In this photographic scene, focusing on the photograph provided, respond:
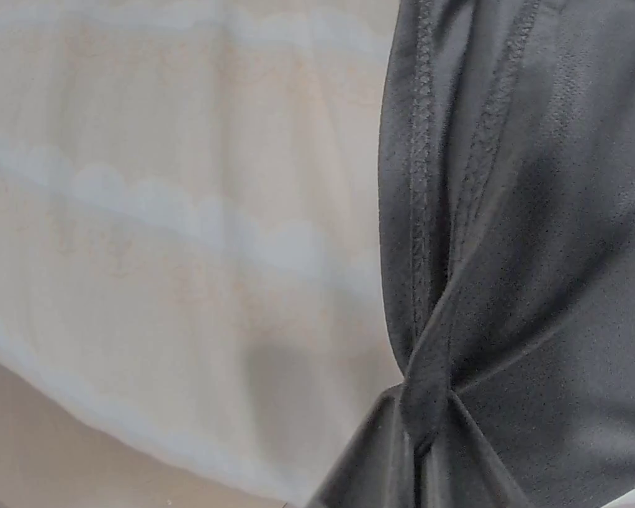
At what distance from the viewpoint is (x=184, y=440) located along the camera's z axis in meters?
0.106

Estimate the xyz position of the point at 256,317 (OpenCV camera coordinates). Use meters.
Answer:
(-0.019, 0.019, 0.099)

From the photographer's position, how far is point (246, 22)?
0.105 meters

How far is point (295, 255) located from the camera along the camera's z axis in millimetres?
99

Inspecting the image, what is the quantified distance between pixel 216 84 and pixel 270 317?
0.260 ft

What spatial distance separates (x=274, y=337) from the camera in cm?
9.8

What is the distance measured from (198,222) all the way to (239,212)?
14 mm

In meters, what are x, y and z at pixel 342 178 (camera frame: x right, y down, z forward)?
(0.007, -0.023, 0.100)

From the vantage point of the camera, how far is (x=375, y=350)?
0.096 meters

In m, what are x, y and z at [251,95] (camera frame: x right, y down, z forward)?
(-0.024, -0.051, 0.102)

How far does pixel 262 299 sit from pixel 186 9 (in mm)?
118

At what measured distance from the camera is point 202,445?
0.105 m

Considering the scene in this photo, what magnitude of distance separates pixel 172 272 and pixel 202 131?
46mm

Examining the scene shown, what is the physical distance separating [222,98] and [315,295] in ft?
0.236

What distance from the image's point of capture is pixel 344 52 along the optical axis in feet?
0.336

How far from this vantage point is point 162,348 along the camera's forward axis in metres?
0.104

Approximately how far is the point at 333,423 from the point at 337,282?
0.145ft

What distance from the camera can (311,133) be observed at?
0.331 ft
